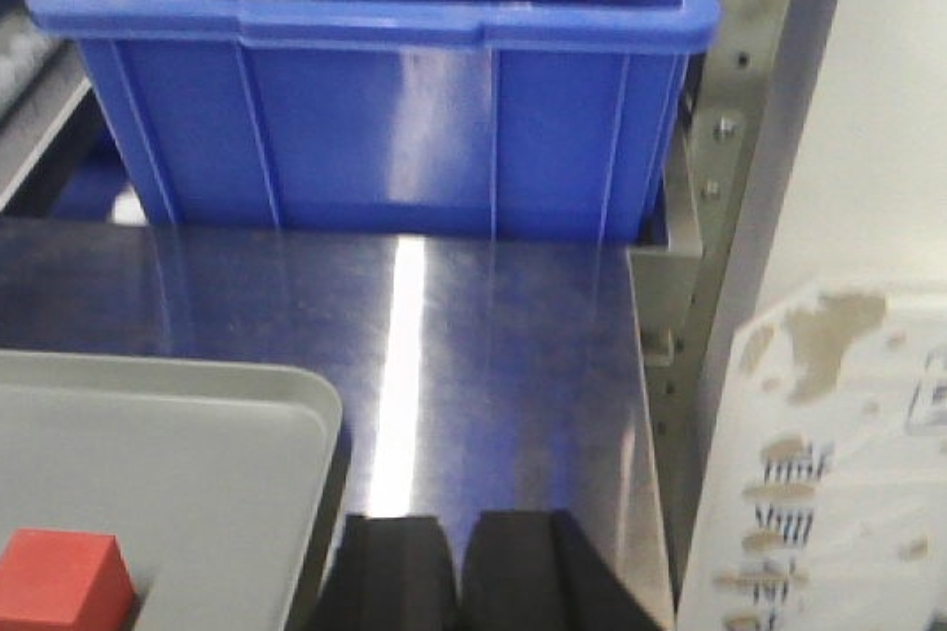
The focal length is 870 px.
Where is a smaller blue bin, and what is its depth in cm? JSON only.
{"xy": [470, 85], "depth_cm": 46.5}
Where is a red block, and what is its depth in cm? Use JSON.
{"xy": [54, 603], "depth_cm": 28.8}
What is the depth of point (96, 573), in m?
0.30
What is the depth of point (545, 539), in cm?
10.6
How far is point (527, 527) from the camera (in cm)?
10.9
